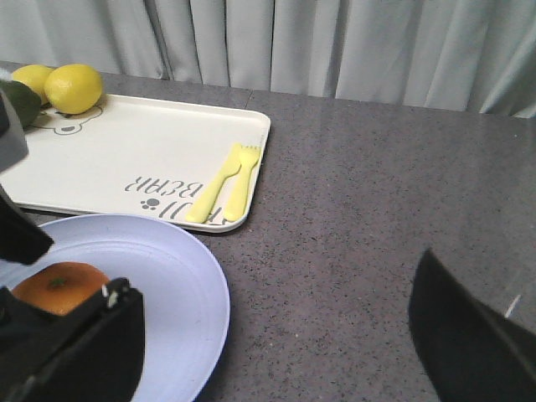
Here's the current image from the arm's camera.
**If you want to line up with the tray at column 132, row 155, is it a left or a right move?
(A) right
(B) left**
(B) left

**The plate at column 179, row 276 — how far ahead of the fingertips along the approach axis?
(A) 77 cm
(B) 33 cm
(C) 50 cm
(D) 21 cm**
(D) 21 cm

**How far forward of the tool tip is the orange at column 62, row 286, along the tool axis?
(A) 65 cm
(B) 14 cm
(C) 31 cm
(D) 140 cm**
(B) 14 cm

**Operator check: the plate at column 179, row 276 left or right of TCP?
(A) left
(B) right**
(A) left

